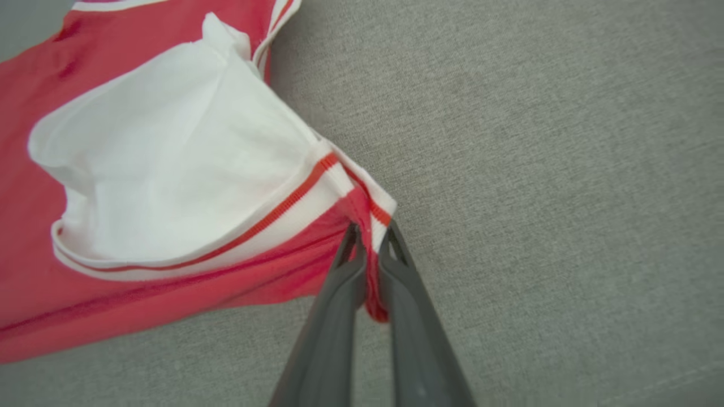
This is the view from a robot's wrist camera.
1. In the actual world, the spot at pixel (649, 117) is how far from the spot at pixel (470, 358), in mm?
133
2. Tell me by how much the spot at pixel (59, 379) is farther from the camera than the spot at pixel (537, 388). (Unit: mm)
30
3. Please tell me the depth of the spot at pixel (582, 165) as seen from the camera. (Unit: mm)
122
4. From where this photo was taken, how far away is the spot at pixel (484, 220), in mm?
122
5. Depth reading at the spot at pixel (596, 273), in mm?
114
6. What is the depth value of the spot at pixel (470, 358), in mm?
113
